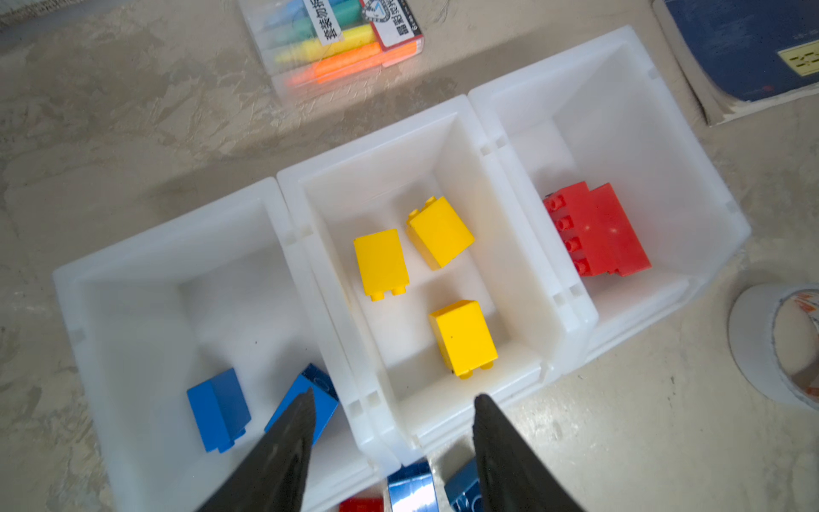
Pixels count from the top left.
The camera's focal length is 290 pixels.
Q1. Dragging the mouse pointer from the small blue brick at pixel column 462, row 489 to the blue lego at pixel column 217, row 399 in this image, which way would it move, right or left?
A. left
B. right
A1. A.

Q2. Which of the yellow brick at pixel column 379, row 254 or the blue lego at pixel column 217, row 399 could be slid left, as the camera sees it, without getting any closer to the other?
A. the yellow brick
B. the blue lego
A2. B.

